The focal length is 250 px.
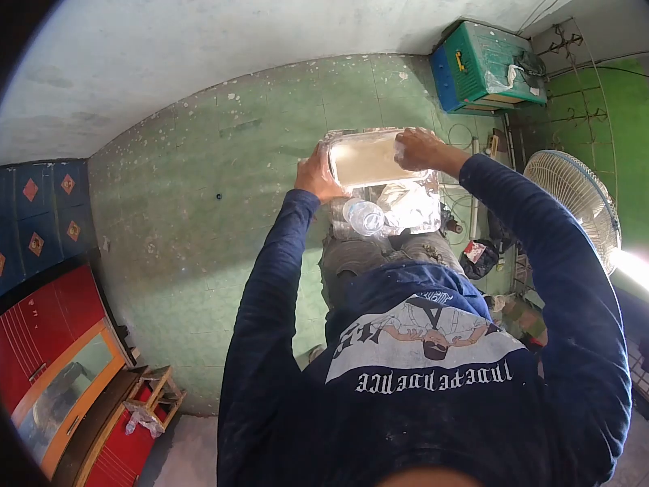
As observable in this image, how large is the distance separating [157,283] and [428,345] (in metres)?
1.69

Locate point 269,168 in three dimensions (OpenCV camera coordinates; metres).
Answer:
(-0.299, -0.399, 1.276)

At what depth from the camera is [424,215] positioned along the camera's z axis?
0.62m

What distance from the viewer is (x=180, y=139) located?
125.7cm

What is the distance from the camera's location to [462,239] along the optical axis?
1.34 meters

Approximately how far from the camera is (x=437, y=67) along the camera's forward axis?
1026 millimetres

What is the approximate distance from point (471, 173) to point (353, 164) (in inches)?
13.96

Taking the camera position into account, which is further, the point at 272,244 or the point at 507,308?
the point at 507,308

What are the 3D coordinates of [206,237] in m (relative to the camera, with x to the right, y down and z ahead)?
(-0.696, -0.039, 1.357)

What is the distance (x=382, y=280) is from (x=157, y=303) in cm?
164.8

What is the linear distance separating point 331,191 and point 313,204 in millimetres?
42

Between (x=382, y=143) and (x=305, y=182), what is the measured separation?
9.59 inches

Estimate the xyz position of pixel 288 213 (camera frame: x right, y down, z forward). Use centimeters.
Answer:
(-6.3, -5.3, 43.4)

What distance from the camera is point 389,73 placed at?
1125 mm

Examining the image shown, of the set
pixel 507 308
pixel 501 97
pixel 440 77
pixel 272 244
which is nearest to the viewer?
pixel 272 244

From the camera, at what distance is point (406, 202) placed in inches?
22.81

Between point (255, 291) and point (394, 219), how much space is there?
38.2 cm

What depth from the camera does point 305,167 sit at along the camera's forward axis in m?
0.48

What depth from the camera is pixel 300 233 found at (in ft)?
1.43

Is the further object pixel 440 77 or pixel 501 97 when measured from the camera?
pixel 440 77

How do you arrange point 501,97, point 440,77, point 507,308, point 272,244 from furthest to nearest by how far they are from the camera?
point 507,308 → point 440,77 → point 501,97 → point 272,244

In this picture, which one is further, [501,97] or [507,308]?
[507,308]

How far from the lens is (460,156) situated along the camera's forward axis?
0.34 m
